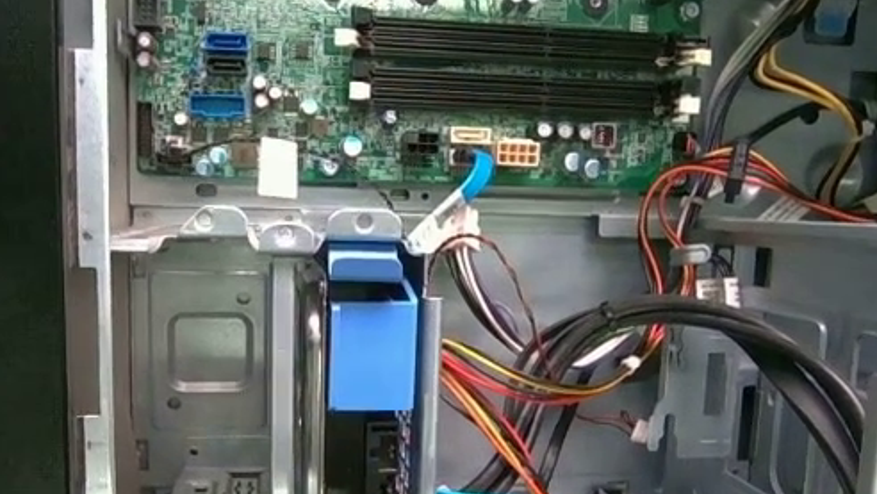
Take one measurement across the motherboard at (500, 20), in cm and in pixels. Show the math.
Physical size ≈ 24.0 cm
Opposite edges: (134, 14), (699, 24)
Size in the image = √((699 - 134)² + (24 - 14)²) = 565 px
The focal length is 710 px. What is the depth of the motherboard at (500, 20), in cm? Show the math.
Distance from the camera = focal length × physical size / size in the image = 710 × 24.0 / 565 = 30.2 cm
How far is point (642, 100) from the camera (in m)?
0.30
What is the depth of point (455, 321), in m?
0.32
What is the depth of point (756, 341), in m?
0.24
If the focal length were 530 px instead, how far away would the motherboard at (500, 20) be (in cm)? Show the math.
Distance from the camera = focal length × physical size / size in the image = 530 × 24.0 / 565 = 22.5 cm
